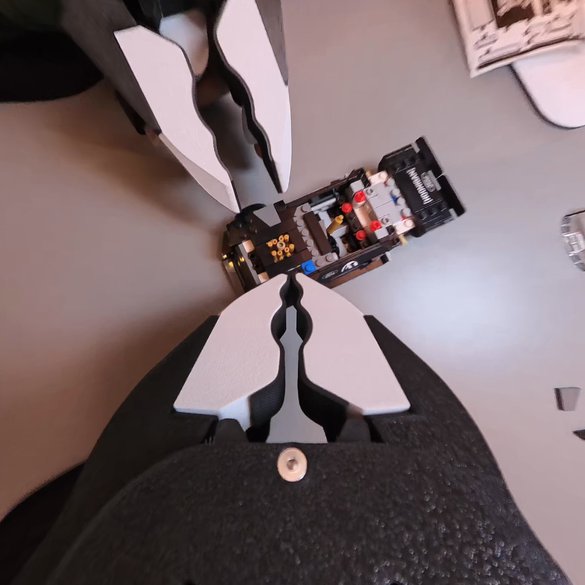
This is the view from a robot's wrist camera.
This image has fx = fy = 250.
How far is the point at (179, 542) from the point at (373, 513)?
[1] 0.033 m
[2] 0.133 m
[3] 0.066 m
[1]
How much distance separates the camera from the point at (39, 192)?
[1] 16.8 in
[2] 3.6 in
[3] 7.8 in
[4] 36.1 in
[3]
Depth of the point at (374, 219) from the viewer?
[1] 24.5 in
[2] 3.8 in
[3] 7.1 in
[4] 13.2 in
[3]
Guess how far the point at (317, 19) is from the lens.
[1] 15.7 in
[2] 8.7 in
[2]
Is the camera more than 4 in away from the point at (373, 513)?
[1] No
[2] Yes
[1]
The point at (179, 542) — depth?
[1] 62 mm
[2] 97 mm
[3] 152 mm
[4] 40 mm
[4]
